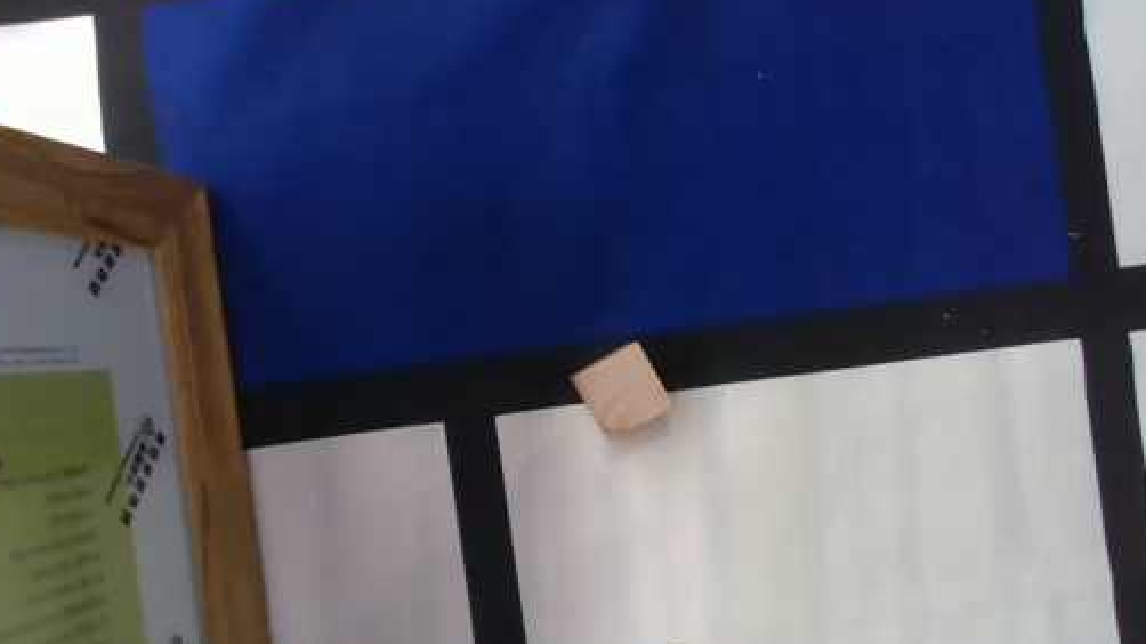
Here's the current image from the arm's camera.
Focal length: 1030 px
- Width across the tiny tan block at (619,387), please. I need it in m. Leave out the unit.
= 0.029
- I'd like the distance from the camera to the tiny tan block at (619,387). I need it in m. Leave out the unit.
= 0.401
